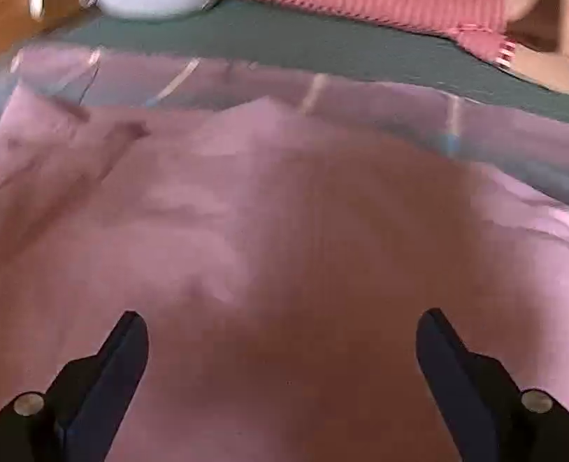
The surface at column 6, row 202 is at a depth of 0.25 metres.
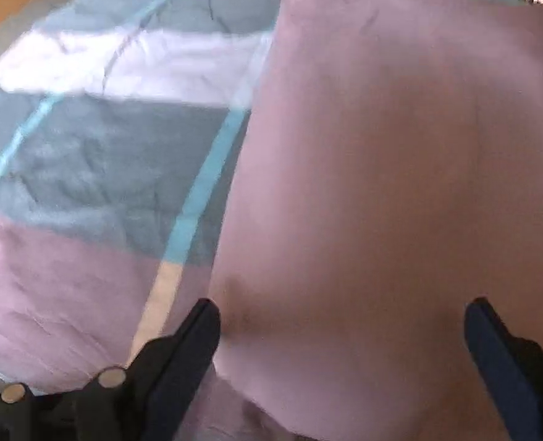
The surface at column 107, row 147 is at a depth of 0.31 metres.
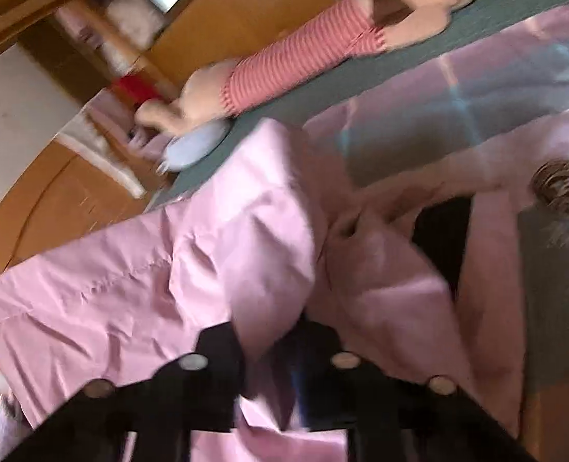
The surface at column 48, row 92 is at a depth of 1.75 metres.
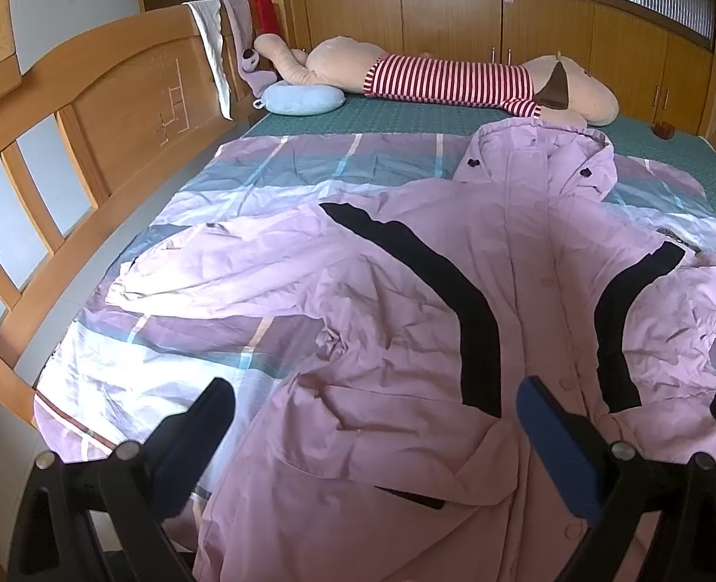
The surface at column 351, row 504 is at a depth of 0.24 metres.
